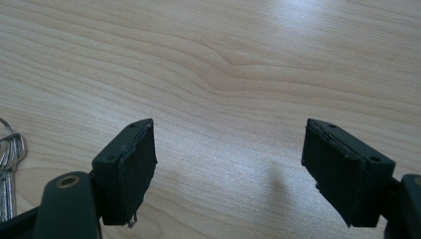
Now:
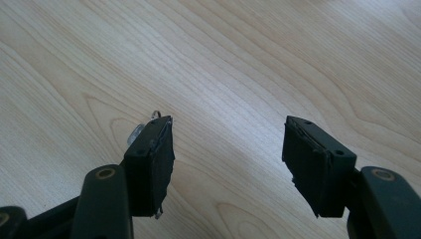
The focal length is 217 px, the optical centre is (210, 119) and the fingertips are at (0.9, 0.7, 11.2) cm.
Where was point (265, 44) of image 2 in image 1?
[126, 32]
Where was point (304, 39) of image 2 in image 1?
[165, 19]
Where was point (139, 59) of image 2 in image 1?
out of view
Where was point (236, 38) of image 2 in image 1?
[96, 36]
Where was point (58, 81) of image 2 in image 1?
out of view
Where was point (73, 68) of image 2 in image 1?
out of view
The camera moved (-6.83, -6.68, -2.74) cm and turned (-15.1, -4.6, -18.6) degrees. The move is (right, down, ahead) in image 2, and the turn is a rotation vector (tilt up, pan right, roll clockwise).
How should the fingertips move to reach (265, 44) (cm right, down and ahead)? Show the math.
Match in image 1: (126, 32)
Lens distortion: small
Corrected for the turn = (126, 32) rotated by (15.1, 4.6, 18.6) degrees = (179, -65)
Shift in y = -65 − 44 = -109 px
Pixels from centre = -65 − 119 = -184 px
Depth = (focal length × move down − pixels from centre × move ahead) / shift = (217 × (-6.68) − (-184) × (-2.74)) / (-109) = (-1449.56 − 504.16) / (-109) = -1953.72 / (-109) = 17.9 cm
Right of the camera = (x − centre x) × depth / focal length = (265 − 210) × 17.9 / 217 = 4.5 cm
Down from the camera = (y − centre y) × depth / focal length = (44 − 119) × 17.9 / 217 = -6.2 cm
Offset = (right, down, depth) − fingertips = (4.5, -6.2, 17.9) − (0.9, 0.7, 11.2) = (3.6, -6.9, 6.7) cm
If I closed now, would that point be between the fingertips? no
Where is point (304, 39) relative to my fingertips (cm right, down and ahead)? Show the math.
Match in image 1: (165, 19)
Lens distortion: small
Corrected for the turn = (165, 19) rotated by (15.1, 4.6, 18.6) degrees = (227, -69)
Shift in y = -69 − 39 = -108 px
Pixels from centre = -69 − 119 = -188 px
Depth = (focal length × move down − pixels from centre × move ahead) / shift = (217 × (-6.68) − (-188) × (-2.74)) / (-108) = (-1449.56 − 515.12) / (-108) = -1964.68 / (-108) = 18.2 cm
Right of the camera = (x − centre x) × depth / focal length = (304 − 210) × 18.2 / 217 = 7.9 cm
Down from the camera = (y − centre y) × depth / focal length = (39 − 119) × 18.2 / 217 = -6.7 cm
Offset = (right, down, depth) − fingertips = (7.9, -6.7, 18.2) − (0.9, 0.7, 11.2) = (7.0, -7.4, 7.0) cm
If I closed now, would that point be between the fingertips? no
